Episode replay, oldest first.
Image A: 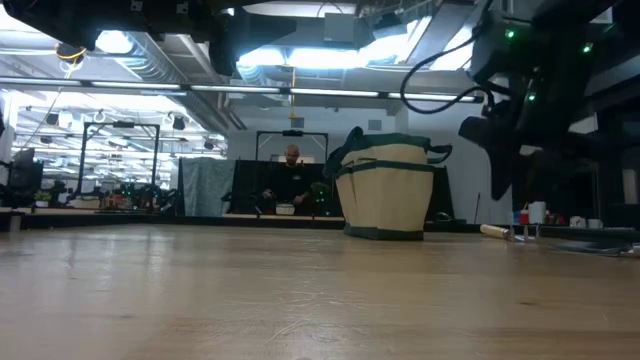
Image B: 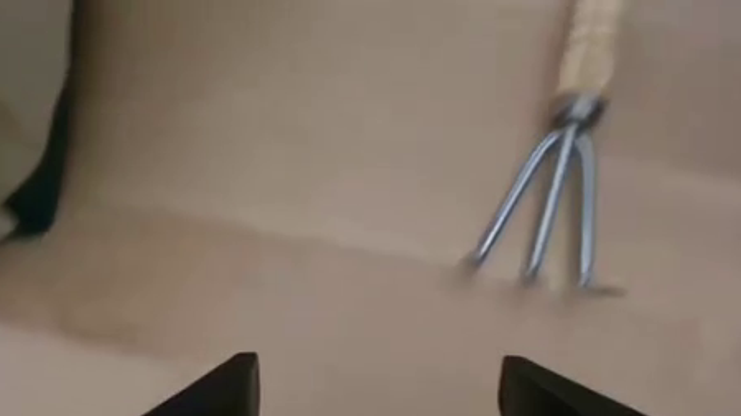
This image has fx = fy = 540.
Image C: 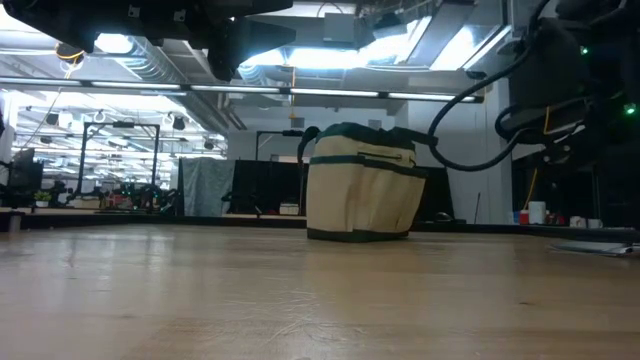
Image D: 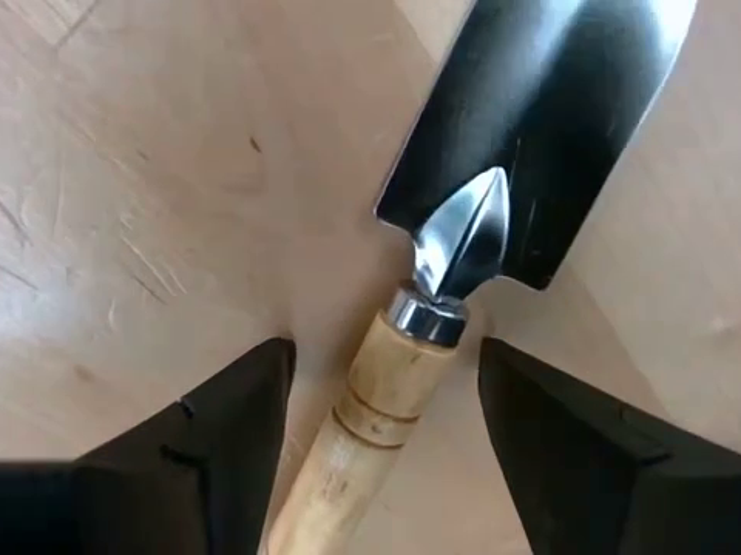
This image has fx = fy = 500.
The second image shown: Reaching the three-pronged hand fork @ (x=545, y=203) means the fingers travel 2 in to the right, 1 in up and 3 in forward.
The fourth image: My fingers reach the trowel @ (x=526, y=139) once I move 1 in to the right, 2 in up and 1 in back.
